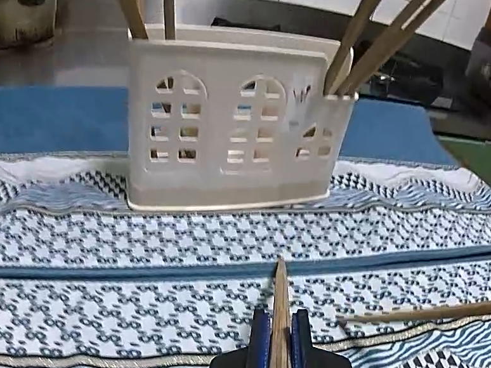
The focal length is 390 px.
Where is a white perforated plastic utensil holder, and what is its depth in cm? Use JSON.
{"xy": [233, 122], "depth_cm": 29.0}
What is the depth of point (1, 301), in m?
0.21
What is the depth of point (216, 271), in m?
0.28
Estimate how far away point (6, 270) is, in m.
0.23
